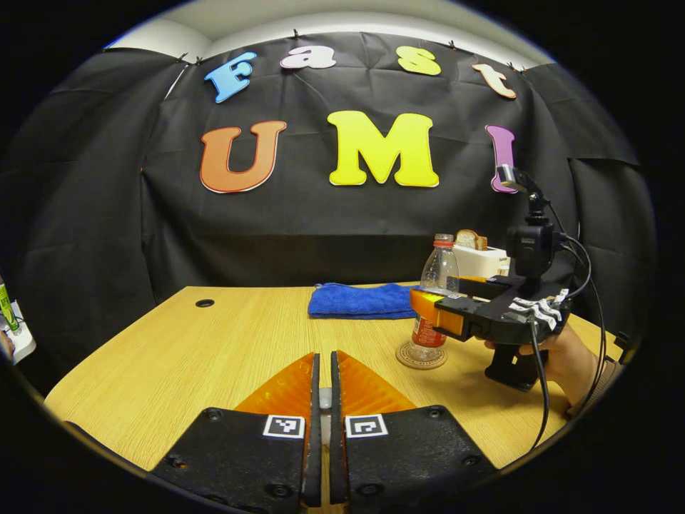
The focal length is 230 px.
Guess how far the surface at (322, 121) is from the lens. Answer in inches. 24.3in
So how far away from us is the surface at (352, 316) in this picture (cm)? 47.6cm
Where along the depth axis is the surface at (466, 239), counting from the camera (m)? 0.571m
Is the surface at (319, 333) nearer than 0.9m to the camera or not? Yes
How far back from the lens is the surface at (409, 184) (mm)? 635mm
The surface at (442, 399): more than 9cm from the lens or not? Yes
